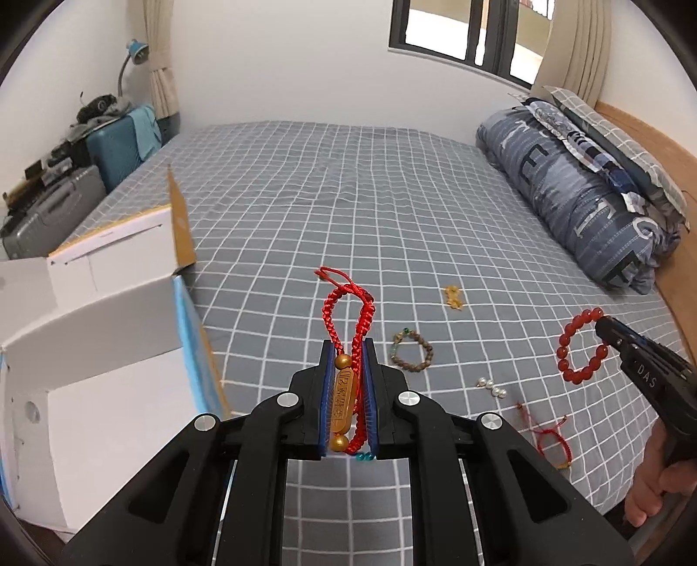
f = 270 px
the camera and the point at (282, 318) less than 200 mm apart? No
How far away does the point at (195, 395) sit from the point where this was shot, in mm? Roughly 162 mm.
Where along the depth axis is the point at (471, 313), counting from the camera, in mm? 399 mm from the camera.
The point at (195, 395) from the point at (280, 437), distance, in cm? Estimated: 14.2 cm.
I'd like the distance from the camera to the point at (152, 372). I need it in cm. Estimated at 26.9 cm.
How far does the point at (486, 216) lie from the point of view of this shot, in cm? Around 67.2 cm.
